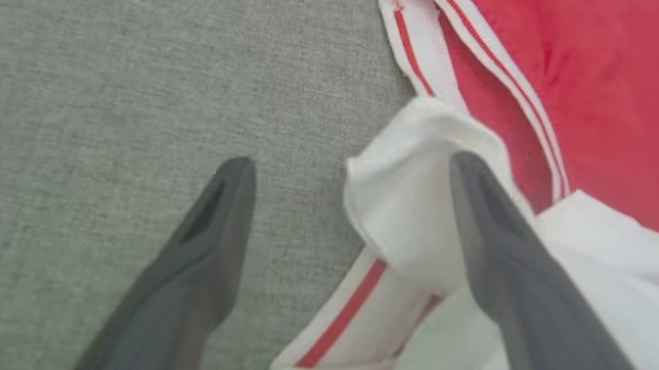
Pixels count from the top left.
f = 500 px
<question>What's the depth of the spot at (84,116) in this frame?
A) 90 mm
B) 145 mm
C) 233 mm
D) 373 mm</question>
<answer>B)</answer>
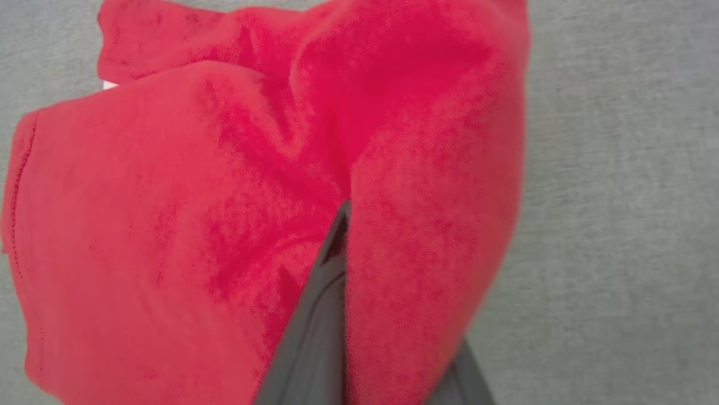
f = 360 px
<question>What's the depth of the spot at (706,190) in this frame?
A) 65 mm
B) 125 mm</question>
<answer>B)</answer>
